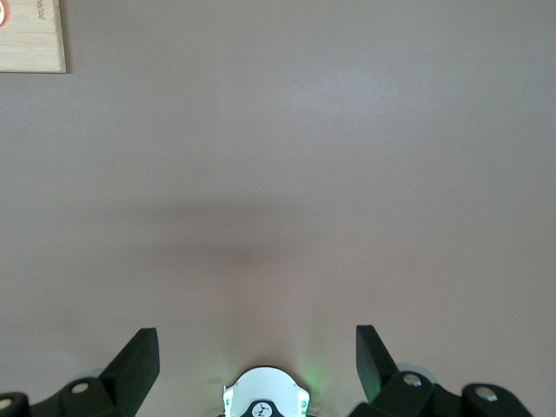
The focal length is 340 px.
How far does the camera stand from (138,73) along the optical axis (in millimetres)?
615

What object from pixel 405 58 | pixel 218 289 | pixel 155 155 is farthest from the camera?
pixel 218 289

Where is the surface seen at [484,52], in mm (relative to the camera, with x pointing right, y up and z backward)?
(363, 280, -592)

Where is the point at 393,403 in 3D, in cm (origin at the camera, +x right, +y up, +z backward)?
(3.2, -5.5, -9.4)

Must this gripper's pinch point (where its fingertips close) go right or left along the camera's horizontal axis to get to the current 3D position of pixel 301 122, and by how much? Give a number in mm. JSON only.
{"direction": "right", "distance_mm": 51}

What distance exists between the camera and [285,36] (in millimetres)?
596

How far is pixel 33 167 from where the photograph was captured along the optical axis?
0.656 m

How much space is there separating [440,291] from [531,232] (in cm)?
20.9

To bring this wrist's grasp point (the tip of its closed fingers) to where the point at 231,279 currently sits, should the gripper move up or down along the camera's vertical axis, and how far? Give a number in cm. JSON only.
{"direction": "down", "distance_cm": 8.3}

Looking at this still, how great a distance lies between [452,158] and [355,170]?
182 mm

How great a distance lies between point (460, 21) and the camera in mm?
583

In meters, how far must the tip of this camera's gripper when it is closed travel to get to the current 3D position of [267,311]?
0.564

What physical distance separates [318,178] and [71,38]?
519mm

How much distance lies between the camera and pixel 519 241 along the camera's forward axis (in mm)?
660

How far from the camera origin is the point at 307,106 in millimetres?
620

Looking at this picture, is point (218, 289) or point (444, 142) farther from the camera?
point (218, 289)

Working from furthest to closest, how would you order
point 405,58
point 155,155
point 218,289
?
point 218,289 > point 155,155 > point 405,58

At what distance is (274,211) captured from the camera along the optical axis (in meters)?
0.662

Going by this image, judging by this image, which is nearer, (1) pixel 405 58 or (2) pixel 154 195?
(1) pixel 405 58

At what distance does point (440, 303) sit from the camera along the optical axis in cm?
69.1

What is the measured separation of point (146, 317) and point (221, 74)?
52.2 cm

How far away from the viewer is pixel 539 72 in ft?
1.956

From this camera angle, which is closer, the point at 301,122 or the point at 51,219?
the point at 301,122

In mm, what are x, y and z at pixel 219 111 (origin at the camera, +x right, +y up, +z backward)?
(-113, 183, -626)

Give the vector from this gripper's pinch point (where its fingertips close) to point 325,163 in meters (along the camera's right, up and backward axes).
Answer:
(0.097, 0.147, -0.477)

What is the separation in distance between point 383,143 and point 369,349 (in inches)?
21.92

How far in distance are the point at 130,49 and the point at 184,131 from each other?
0.566ft
